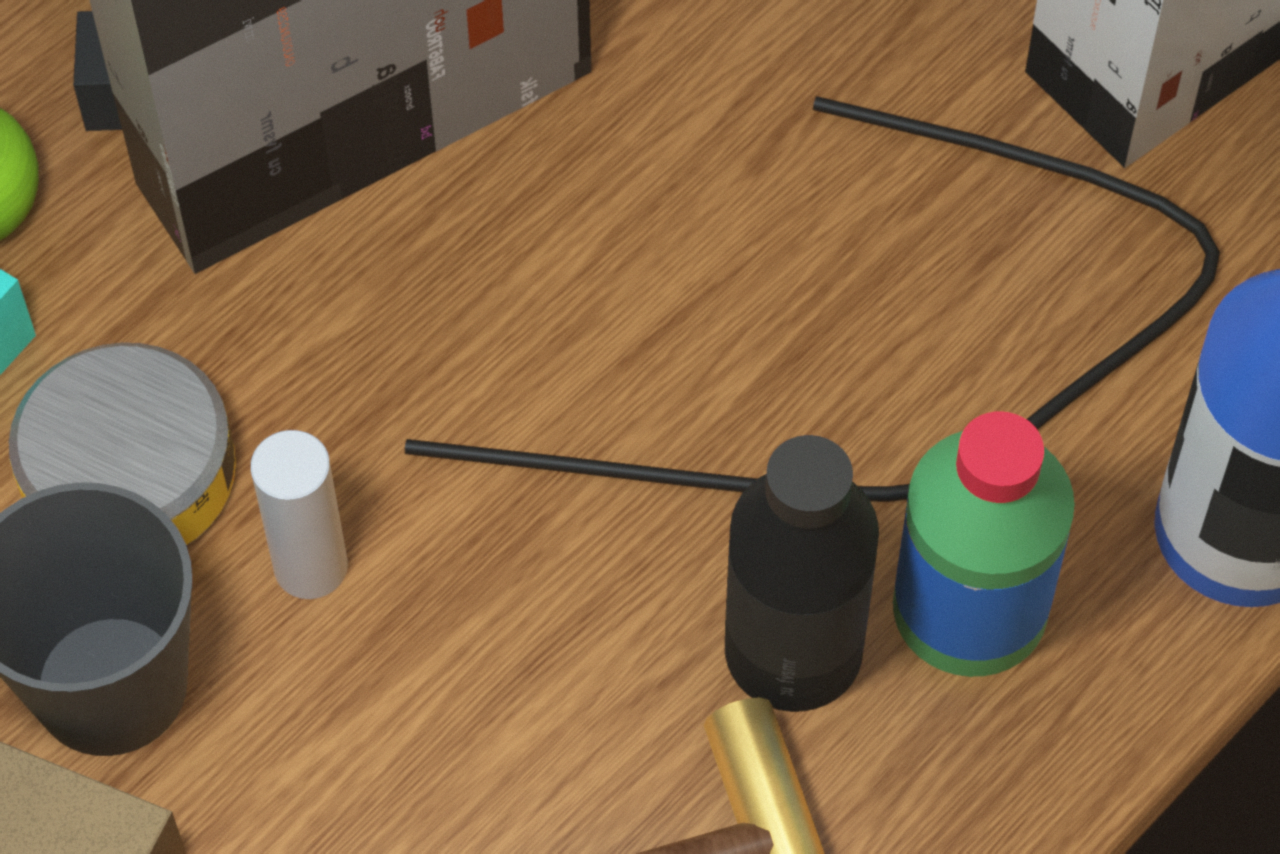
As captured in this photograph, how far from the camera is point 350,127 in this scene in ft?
4.29

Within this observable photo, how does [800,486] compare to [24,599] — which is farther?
[24,599]

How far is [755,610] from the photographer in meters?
1.17

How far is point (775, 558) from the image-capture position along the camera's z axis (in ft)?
3.74

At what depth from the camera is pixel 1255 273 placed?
4.360 ft

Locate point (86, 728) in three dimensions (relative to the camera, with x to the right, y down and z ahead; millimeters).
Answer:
(-203, 111, 1190)

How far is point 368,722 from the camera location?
1.23m

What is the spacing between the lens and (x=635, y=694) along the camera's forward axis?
1.24 m

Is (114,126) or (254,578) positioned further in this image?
(114,126)

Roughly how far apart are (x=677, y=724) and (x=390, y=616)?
0.393ft

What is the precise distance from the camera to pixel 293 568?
1235 millimetres

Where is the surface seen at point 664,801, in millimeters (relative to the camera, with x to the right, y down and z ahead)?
(9, 141, 1217)

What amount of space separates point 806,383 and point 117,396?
0.899 feet

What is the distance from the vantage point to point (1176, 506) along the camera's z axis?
123.2 centimetres

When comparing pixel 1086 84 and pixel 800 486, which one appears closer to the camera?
pixel 800 486

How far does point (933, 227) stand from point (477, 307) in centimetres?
19.2

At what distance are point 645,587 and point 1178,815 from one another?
84.0 centimetres
